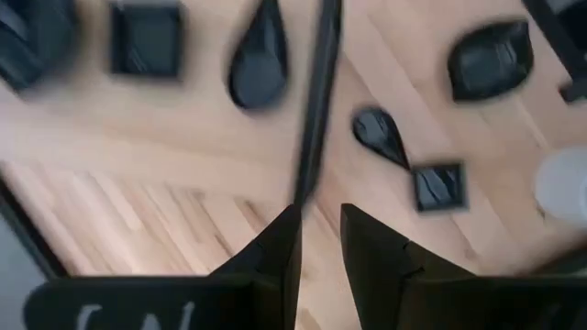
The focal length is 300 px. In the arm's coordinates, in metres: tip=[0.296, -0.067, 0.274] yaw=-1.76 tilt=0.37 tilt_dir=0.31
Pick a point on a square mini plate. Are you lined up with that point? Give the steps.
Square mini plate: at (438, 178)
Going straight down, the gripper lands at: (344, 177)
Gap right in the picture ≈ 0.115 m
Gap up in the picture ≈ 0.001 m
Picture right, in the arm's axes = (cos(yaw), sin(yaw)) = (cos(-1.76), sin(-1.76)) = (-0.188, -0.982)
Picture up, in the arm's axes = (-sin(yaw), cos(yaw)) = (0.982, -0.188)
Move = gap right · picture right + gap up · picture up = 0.115 · (-0.188, -0.982) + 0.001 · (0.982, -0.188) = (-0.021, -0.113) m
New position = tip + move = (0.296, -0.067) + (-0.021, -0.113) = (0.275, -0.180) m
Length of the move = √((-0.021)² + (-0.113)²) = 0.115 m
Lined up (within 0.02 m)? 0.115 ≥ 0.02, so no
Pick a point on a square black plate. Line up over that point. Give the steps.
Square black plate: at (148, 24)
Going straight down, the gripper lands at: (344, 177)
Gap right in the picture ≈ -0.149 m
Gap up in the picture ≈ 0.130 m
Picture right, in the arm's axes = (cos(yaw), sin(yaw)) = (cos(-1.76), sin(-1.76)) = (-0.188, -0.982)
Picture up, in the arm's axes = (-sin(yaw), cos(yaw)) = (0.982, -0.188)
Move = gap right · picture right + gap up · picture up = -0.149 · (-0.188, -0.982) + 0.130 · (0.982, -0.188) = (0.156, 0.122) m
New position = tip + move = (0.296, -0.067) + (0.156, 0.122) = (0.452, 0.055) m
Length of the move = √(0.156² + 0.122²) = 0.198 m
Lined up before moving (within 0.02 m)? 0.198 ≥ 0.02, so no
